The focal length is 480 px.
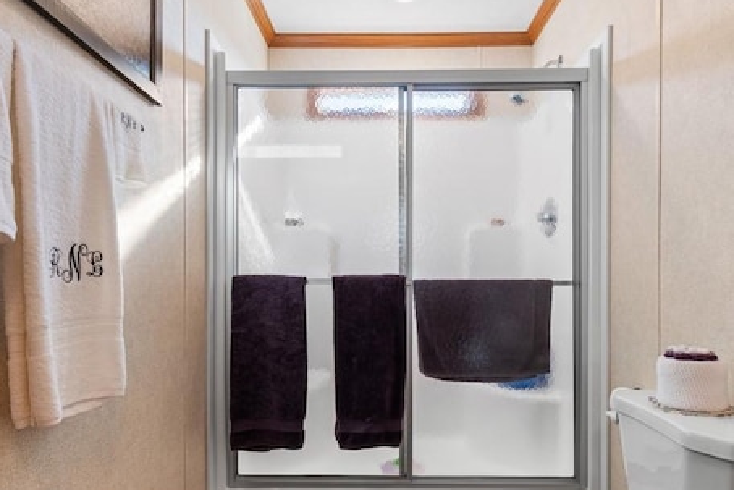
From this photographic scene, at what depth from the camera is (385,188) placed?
1.93 metres

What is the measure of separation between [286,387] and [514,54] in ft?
7.40

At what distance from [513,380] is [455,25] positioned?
1.95m

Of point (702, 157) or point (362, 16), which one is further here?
point (362, 16)

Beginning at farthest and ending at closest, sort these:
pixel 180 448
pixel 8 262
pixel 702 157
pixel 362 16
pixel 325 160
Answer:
pixel 362 16, pixel 325 160, pixel 180 448, pixel 702 157, pixel 8 262

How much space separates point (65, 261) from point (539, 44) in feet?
8.50

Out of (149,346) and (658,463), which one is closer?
(658,463)

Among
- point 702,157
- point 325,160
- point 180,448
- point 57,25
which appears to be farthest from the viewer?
point 325,160

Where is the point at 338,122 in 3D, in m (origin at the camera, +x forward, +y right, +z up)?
(1.96, -0.11, 0.48)

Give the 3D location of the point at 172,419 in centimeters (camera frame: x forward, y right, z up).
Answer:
(150, -62, -56)

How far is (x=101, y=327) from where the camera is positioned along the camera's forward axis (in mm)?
909

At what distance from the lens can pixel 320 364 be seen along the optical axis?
1.90 m

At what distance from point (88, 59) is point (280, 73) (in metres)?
0.92

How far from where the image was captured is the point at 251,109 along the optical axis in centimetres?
197

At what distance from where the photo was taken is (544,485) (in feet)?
5.98

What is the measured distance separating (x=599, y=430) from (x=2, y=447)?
5.98 ft

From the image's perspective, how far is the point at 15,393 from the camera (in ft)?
2.49

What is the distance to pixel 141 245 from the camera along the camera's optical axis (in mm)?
1325

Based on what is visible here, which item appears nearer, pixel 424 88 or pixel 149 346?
pixel 149 346

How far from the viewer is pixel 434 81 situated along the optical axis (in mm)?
1936

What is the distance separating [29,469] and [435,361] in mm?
1290

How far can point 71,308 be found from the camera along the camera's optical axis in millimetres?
847

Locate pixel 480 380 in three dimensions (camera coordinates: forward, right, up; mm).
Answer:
(1802, 436, -521)
